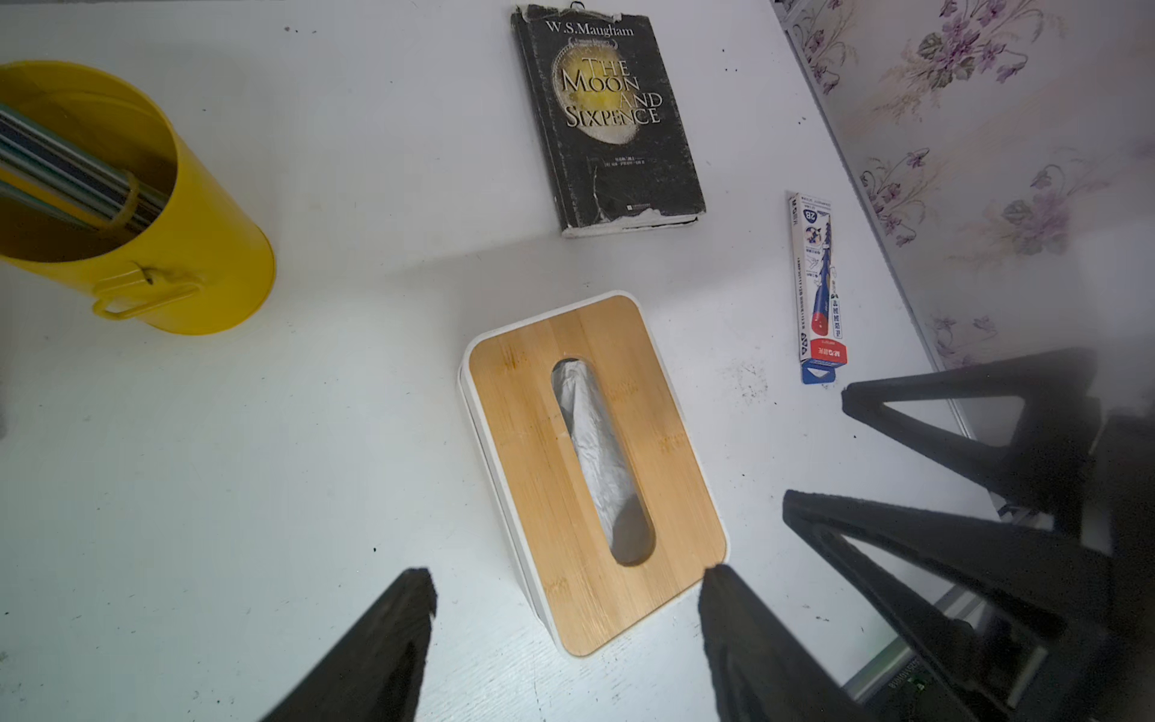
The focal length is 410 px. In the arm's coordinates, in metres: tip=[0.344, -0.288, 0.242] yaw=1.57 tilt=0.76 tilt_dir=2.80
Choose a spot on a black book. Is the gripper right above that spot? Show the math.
Black book: pixel (610, 118)
Where the gripper would land: (478, 500)
Offset right in the picture ≈ 0.109 m
Offset up in the picture ≈ 0.331 m
Picture right, in the arm's axes = (cos(yaw), sin(yaw)) = (cos(1.57), sin(1.57)) = (0.001, 1.000)
Picture up, in the arm's axes = (-sin(yaw), cos(yaw)) = (-1.000, 0.001)
Move = offset right × picture right + offset up × picture up = 0.109 × (0.001, 1.000) + 0.331 × (-1.000, 0.001) = (-0.331, 0.109) m
Goal = tip + move = (0.344, -0.288) + (-0.331, 0.109) = (0.013, -0.179) m
Length of the move = √((-0.331)² + 0.109²) = 0.348 m
Lined up (within 0.02 m)? 0.348 ≥ 0.02, so no
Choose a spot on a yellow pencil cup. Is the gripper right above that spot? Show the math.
Yellow pencil cup: pixel (136, 206)
Where the gripper would land: (478, 500)
Offset right in the picture ≈ -0.192 m
Offset up in the picture ≈ 0.151 m
Picture right, in the arm's axes = (cos(yaw), sin(yaw)) = (cos(1.57), sin(1.57)) = (0.001, 1.000)
Picture up, in the arm's axes = (-sin(yaw), cos(yaw)) = (-1.000, 0.001)
Move = offset right × picture right + offset up × picture up = -0.192 × (0.001, 1.000) + 0.151 × (-1.000, 0.001) = (-0.151, -0.192) m
Goal = tip + move = (0.344, -0.288) + (-0.151, -0.192) = (0.193, -0.480) m
Length of the move = √((-0.151)² + (-0.192)²) = 0.244 m
Lined up (within 0.02 m)? 0.244 ≥ 0.02, so no
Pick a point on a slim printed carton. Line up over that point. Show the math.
Slim printed carton: pixel (818, 289)
Where the gripper would land: (478, 500)
Offset right in the picture ≈ 0.348 m
Offset up in the picture ≈ 0.194 m
Picture right, in the arm's axes = (cos(yaw), sin(yaw)) = (cos(1.57), sin(1.57)) = (0.001, 1.000)
Picture up, in the arm's axes = (-sin(yaw), cos(yaw)) = (-1.000, 0.001)
Move = offset right × picture right + offset up × picture up = 0.348 × (0.001, 1.000) + 0.194 × (-1.000, 0.001) = (-0.194, 0.348) m
Goal = tip + move = (0.344, -0.288) + (-0.194, 0.348) = (0.150, 0.060) m
Length of the move = √((-0.194)² + 0.348²) = 0.398 m
Already lined up (within 0.02 m)? 0.398 ≥ 0.02, so no
